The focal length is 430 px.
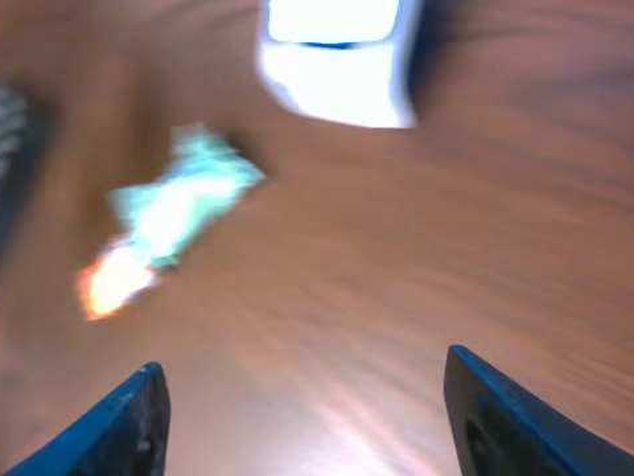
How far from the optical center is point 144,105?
0.445m

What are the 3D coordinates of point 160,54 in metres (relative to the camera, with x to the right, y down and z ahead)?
(-0.167, -0.195, 0.445)

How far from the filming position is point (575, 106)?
0.250 metres

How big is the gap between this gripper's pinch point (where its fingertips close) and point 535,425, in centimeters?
4.9

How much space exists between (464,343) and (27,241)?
518 mm

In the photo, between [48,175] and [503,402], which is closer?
[503,402]

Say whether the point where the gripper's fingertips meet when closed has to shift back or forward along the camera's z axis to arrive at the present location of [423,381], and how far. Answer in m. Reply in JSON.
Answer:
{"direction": "forward", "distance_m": 0.168}

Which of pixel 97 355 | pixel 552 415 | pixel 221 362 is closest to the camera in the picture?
pixel 552 415

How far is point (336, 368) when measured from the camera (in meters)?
0.290

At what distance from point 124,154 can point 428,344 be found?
36.3 centimetres

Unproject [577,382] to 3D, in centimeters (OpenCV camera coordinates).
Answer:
(13.4, 7.4, 22.6)

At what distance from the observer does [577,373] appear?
0.227m

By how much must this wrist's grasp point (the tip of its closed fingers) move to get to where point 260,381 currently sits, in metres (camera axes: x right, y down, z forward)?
(-0.037, 0.072, 0.222)

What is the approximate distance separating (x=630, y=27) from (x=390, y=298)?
0.204m

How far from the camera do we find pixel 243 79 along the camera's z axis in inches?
14.97

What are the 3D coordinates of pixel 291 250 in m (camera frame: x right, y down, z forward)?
(-0.020, 0.009, 0.325)

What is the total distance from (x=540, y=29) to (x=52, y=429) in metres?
0.546

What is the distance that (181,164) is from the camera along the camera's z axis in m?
0.348

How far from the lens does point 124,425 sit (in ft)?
0.237

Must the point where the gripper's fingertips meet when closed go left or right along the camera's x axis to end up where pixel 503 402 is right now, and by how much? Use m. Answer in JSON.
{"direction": "right", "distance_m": 0.036}

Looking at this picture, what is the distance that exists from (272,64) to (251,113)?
94 mm

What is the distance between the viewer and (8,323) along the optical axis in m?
0.500

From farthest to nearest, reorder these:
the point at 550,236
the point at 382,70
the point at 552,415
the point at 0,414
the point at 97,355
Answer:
the point at 0,414, the point at 97,355, the point at 382,70, the point at 550,236, the point at 552,415

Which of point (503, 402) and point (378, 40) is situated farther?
point (378, 40)

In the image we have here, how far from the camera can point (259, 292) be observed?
1.087 feet
